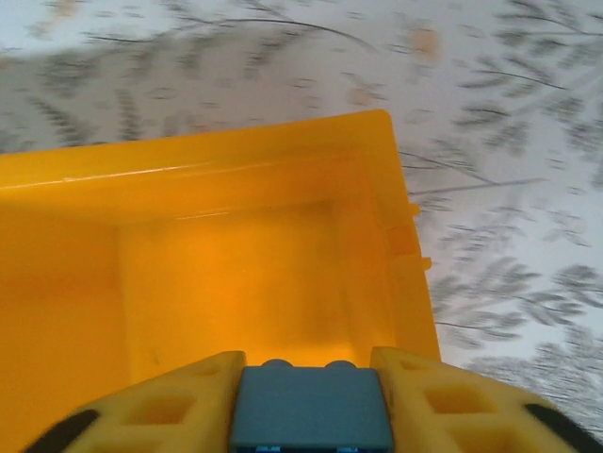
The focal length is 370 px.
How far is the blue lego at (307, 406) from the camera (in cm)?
7.5
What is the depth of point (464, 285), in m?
0.168
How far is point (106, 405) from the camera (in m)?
0.065
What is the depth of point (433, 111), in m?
0.175
